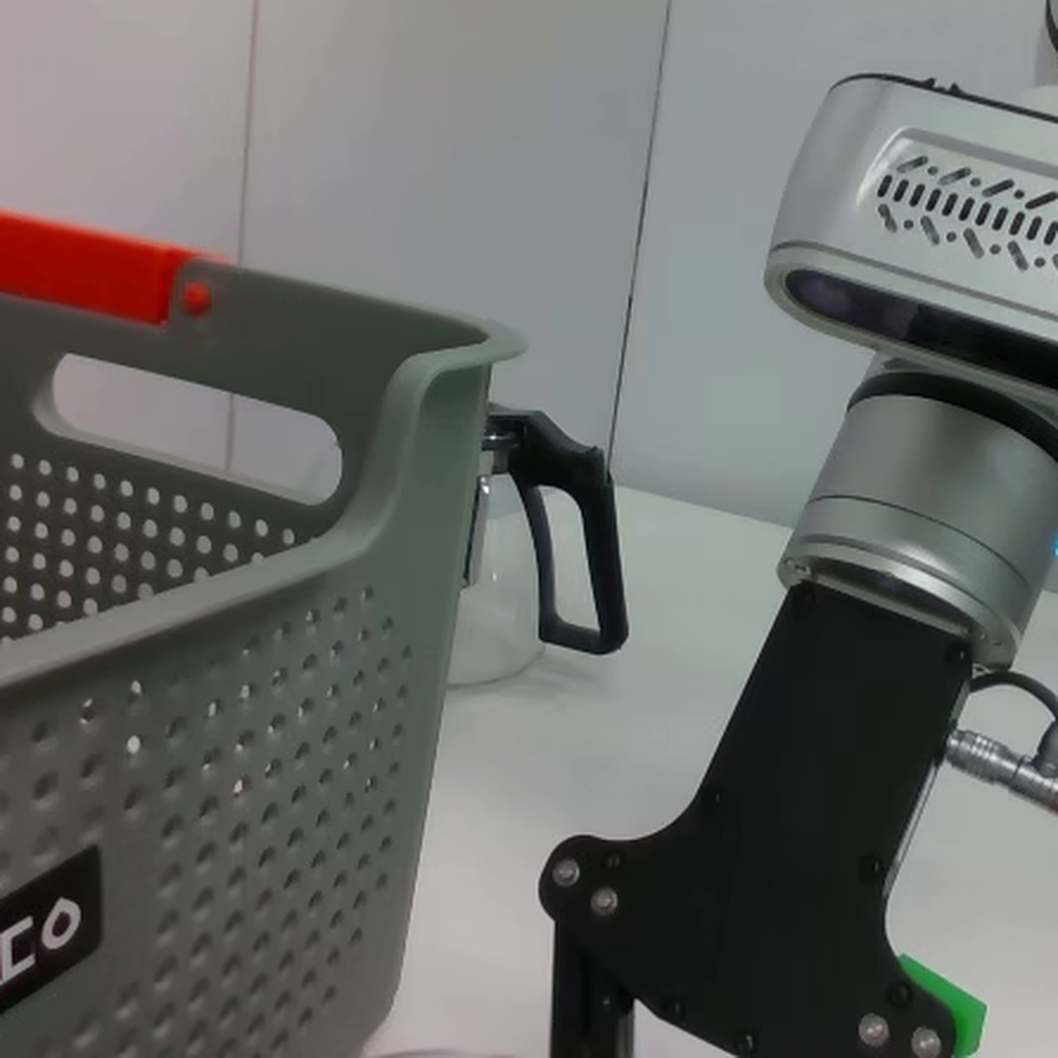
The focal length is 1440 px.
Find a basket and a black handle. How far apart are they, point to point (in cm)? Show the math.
Basket: at (195, 672), depth ≈ 26.9 cm
Black handle: at (549, 459), depth ≈ 61.9 cm
Difference across the image ≈ 5.8 cm
Depth difference = 61.9 − 26.9 = 35.0 cm
Straight-line distance = √(difference across the image² + depth difference²) = √(5.8² + 35.0²) = 35.5 cm
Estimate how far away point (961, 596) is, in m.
0.297
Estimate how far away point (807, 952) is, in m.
0.281
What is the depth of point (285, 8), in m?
0.634
